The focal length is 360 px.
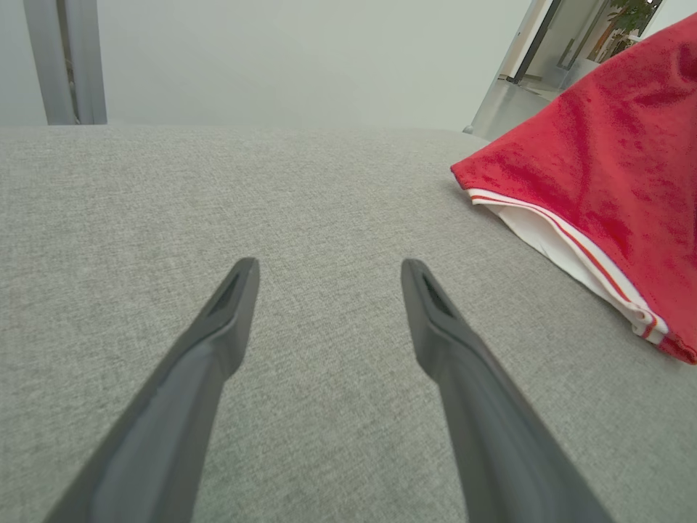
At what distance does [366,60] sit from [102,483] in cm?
79.6

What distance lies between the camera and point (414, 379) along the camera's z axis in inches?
6.04

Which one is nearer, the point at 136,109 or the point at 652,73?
the point at 652,73

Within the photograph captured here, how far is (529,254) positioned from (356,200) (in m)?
0.134

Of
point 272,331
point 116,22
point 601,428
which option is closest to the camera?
point 272,331

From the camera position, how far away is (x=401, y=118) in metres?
0.883

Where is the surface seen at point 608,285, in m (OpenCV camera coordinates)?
(0.177, 0.016, 0.250)

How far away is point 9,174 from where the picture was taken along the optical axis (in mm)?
170

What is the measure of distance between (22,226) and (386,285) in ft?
0.583

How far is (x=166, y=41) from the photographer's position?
0.474 metres

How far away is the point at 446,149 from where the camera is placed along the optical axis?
0.421m

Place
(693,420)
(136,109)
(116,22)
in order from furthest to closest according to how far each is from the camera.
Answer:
(136,109), (116,22), (693,420)

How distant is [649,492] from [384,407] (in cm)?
12.5

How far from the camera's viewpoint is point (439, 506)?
12.1 cm

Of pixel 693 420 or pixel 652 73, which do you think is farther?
pixel 652 73

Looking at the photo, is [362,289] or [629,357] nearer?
[362,289]

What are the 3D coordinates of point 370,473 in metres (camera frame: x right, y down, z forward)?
(0.008, 0.072, 0.121)

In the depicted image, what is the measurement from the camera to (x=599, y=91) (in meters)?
0.277

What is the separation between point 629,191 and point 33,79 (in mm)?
659

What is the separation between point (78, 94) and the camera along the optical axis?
0.451 m

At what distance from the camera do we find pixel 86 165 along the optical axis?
194 mm

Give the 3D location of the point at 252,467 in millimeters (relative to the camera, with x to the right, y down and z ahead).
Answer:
(-30, 65, 110)

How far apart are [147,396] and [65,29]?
56.6cm
